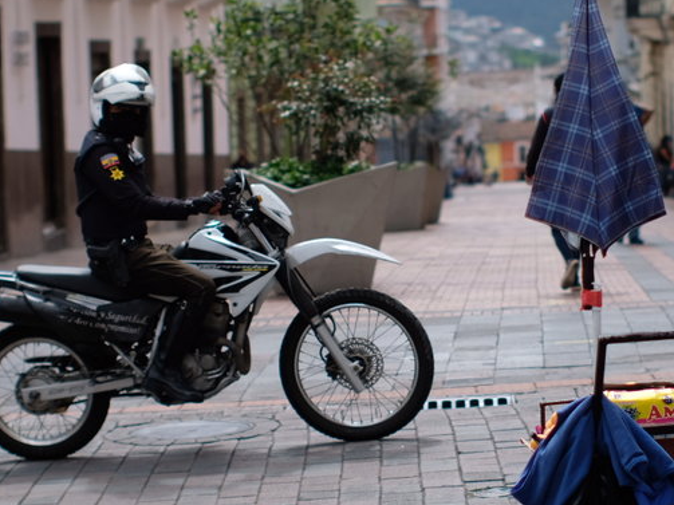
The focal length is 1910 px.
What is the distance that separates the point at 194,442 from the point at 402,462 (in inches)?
47.4

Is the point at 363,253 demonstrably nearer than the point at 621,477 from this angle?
No

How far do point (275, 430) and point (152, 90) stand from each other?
6.01 ft

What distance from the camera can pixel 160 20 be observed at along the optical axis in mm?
34284

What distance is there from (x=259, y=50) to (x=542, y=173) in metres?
12.7

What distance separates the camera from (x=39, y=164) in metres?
26.4

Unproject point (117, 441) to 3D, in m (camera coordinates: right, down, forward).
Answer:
(-1.07, 0.92, 9.42)

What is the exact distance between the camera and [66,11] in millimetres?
28384

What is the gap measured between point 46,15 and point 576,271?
14.1 meters

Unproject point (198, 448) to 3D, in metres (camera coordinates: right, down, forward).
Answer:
(-0.65, 0.93, 9.10)

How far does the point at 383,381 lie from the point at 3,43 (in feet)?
55.1

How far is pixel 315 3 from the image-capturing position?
61.0 ft

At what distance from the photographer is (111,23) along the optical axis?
3102 cm

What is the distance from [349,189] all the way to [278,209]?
6.69 m

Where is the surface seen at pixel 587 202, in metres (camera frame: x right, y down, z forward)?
(0.81, -0.16, 6.12)

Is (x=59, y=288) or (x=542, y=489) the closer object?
(x=542, y=489)

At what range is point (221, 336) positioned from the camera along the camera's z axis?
900 centimetres

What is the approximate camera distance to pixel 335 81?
17231mm

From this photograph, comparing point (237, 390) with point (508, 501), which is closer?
point (508, 501)

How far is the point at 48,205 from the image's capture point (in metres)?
27.6

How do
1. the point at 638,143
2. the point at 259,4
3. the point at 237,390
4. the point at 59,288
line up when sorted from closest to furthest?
1. the point at 638,143
2. the point at 59,288
3. the point at 237,390
4. the point at 259,4

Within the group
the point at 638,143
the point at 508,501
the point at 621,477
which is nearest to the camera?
the point at 621,477

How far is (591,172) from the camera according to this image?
20.1 ft
